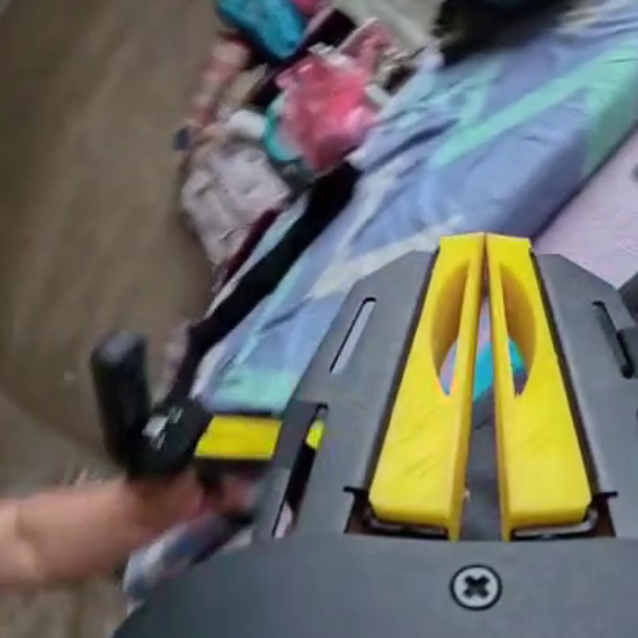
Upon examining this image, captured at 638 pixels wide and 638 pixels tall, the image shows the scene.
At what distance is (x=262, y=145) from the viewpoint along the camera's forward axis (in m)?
1.52

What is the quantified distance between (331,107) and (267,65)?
1148 mm

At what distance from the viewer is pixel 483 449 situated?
0.29m

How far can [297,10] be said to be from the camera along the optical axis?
1.82 metres

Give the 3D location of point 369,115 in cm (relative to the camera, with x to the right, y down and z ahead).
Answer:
(11.1, -53.7, 109.4)

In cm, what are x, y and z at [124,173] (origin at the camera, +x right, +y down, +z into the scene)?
(-128.9, -85.2, 269.0)

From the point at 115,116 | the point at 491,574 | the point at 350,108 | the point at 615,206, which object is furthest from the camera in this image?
the point at 115,116

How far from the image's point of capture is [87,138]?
2.63m

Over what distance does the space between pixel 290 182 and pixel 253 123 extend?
264mm

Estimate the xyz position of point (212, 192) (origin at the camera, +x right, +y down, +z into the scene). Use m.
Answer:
(-0.409, -0.445, 1.605)

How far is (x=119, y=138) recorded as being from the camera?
2.61 meters

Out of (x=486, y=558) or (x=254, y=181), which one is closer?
(x=486, y=558)

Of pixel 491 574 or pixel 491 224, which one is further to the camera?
pixel 491 224

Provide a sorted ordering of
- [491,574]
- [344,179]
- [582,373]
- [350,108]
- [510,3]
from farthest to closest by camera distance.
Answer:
[350,108] > [344,179] > [510,3] > [582,373] > [491,574]

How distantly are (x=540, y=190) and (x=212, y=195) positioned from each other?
1443mm

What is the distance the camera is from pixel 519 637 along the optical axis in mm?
41

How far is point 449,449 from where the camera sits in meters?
0.07

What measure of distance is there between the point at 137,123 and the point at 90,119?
36.0 centimetres

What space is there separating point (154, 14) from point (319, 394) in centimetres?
306.6

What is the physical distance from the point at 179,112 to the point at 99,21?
2.872ft

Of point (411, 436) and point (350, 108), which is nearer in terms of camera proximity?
point (411, 436)

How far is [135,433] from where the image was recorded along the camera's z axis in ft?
1.09

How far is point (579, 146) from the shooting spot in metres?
0.31
